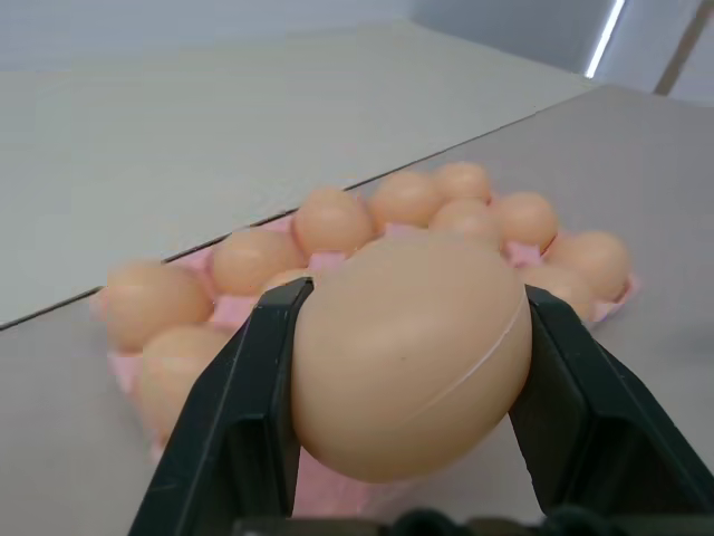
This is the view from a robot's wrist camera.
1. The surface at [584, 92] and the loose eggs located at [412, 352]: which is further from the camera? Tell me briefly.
Probably the surface at [584, 92].
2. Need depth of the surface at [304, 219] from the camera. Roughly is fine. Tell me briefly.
That's 0.22m.
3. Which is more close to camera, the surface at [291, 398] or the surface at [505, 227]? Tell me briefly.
The nearer one is the surface at [291, 398].
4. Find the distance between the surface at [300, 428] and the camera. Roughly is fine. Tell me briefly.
The surface at [300, 428] sits about 0.07m away.
